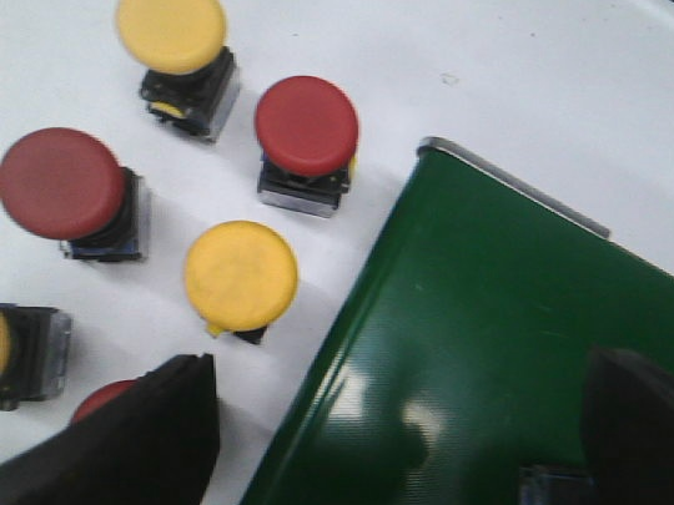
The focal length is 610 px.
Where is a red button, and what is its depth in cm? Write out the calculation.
Position in the image: (63, 181)
Edge pixels: (62, 129), (62, 238)
Size in the image = 238 - 129 = 109 px
Real size ≈ 3.7 cm
Depth = focal length × real size / size in the image = 610 × 3.7 / 109 = 20.7 cm
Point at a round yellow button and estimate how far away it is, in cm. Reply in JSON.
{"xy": [170, 19], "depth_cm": 22.1}
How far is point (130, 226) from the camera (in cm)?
24.7
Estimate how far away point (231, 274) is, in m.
0.207
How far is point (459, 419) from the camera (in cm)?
21.8
